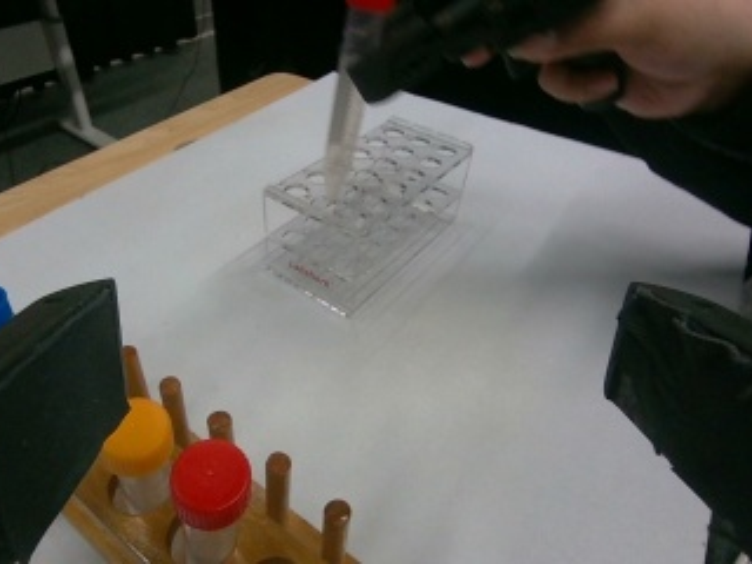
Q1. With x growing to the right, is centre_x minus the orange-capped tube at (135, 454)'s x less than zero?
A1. No

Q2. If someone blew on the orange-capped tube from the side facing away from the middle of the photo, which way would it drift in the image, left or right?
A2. Right

